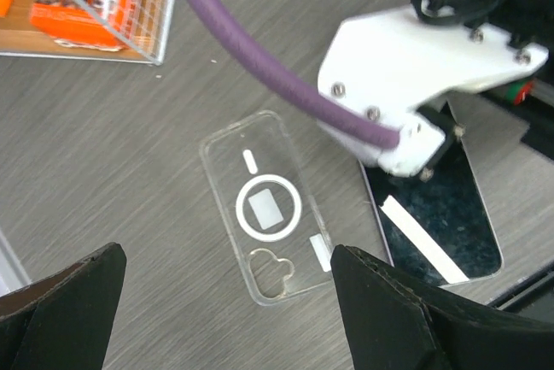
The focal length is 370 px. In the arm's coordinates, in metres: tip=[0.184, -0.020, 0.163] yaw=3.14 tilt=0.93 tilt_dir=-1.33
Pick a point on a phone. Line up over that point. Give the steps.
Phone: pixel (439, 235)
Spot straight below the gripper: (296, 232)
Gap right in the image ≈ 0.104 m
Gap up in the image ≈ 0.000 m
Image right, in the arm's axes = (cos(yaw), sin(yaw)) = (cos(3.14), sin(3.14)) = (-1.000, 0.002)
Image up, in the arm's axes = (-sin(yaw), cos(yaw)) = (-0.002, -1.000)
Move = gap right × image right + gap up × image up = 0.104 × (-1.000, 0.002) + 0.000 × (-0.002, -1.000) = (-0.104, 0.000) m
Goal = tip + move = (0.184, -0.020) + (-0.104, 0.000) = (0.080, -0.020) m
Length of the move = √((-0.104)² + 0.000²) = 0.104 m
Lined up to begin with (within 0.02 m)? 0.104 ≥ 0.02, so no
